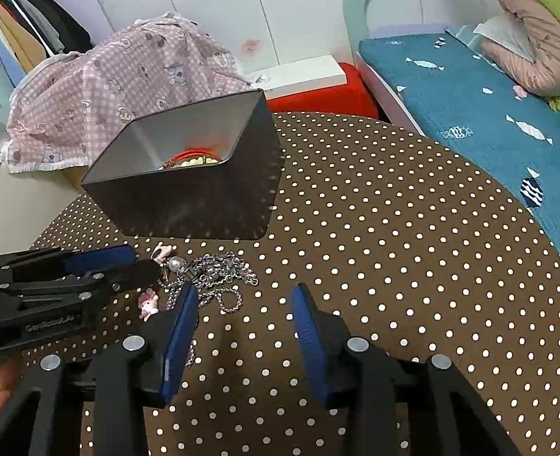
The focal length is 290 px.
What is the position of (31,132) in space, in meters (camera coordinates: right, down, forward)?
(-0.844, -0.327, 0.671)

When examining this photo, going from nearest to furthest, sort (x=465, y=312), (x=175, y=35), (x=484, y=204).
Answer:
(x=465, y=312) < (x=484, y=204) < (x=175, y=35)

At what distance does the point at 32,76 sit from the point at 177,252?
44.23 inches

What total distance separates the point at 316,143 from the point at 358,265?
130mm

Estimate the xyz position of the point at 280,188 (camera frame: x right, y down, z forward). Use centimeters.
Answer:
(0.1, -3.2, 22.8)

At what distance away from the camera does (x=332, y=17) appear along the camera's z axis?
107.7cm

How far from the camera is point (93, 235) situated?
252 millimetres

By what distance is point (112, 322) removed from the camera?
0.587ft

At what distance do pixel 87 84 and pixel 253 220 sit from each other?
717mm

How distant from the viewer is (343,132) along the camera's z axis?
25.4 centimetres

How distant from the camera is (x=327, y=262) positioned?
6.87 inches

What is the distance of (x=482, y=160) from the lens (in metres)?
0.54

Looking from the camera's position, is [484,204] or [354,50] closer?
[484,204]

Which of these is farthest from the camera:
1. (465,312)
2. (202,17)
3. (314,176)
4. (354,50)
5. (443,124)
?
(354,50)

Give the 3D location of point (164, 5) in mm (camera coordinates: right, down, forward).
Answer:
(-507, -1050, 971)

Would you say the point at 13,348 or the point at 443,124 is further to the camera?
the point at 443,124

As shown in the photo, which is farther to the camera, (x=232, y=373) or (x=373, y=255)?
(x=373, y=255)

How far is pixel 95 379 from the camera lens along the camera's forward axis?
58mm

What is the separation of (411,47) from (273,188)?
1.25 meters

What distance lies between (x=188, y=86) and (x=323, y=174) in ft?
3.18

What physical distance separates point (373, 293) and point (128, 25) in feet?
5.09

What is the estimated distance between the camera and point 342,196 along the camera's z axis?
20.6 centimetres

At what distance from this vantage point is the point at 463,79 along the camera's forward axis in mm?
777
